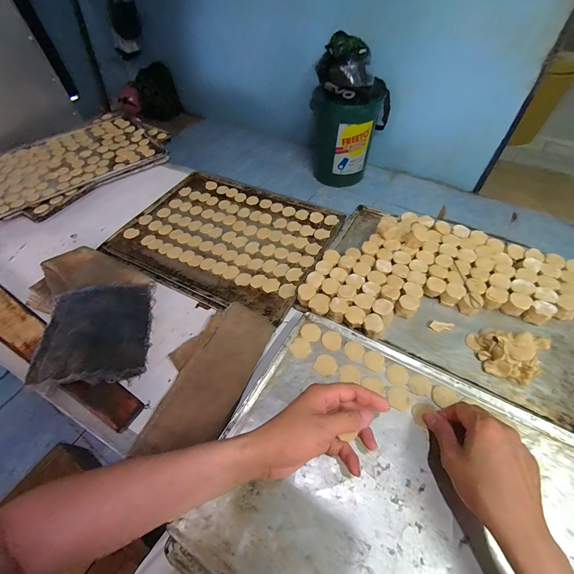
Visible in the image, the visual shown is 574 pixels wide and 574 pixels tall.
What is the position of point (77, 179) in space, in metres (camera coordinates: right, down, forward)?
(-0.564, -0.290, 0.768)

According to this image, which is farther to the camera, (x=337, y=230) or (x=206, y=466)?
(x=337, y=230)

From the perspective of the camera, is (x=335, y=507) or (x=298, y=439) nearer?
(x=298, y=439)

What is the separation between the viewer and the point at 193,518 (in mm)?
322

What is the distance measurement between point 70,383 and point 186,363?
167mm

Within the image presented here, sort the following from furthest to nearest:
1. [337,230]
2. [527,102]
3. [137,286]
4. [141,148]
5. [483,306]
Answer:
[527,102] → [141,148] → [337,230] → [137,286] → [483,306]

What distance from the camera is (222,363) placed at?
1.433ft

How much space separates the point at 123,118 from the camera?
0.930m

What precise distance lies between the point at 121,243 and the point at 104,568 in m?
0.884

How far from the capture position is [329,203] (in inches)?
85.79

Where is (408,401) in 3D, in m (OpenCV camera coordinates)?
(0.167, 0.157, 0.390)

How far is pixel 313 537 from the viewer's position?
1.028 feet

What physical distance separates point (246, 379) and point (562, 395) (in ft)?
1.500

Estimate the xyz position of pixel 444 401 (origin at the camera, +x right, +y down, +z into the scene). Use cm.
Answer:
(21.3, 15.4, 38.5)

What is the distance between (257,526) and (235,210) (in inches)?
23.71

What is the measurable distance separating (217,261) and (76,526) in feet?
1.440

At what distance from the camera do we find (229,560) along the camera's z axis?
0.299 metres

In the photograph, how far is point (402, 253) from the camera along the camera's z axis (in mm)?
553

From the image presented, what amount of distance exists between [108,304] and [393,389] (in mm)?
499

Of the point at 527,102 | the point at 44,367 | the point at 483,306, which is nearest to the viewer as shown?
the point at 44,367

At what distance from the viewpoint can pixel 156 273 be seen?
0.578 m

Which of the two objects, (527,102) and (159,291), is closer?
(159,291)

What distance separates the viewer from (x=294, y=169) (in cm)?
221.3
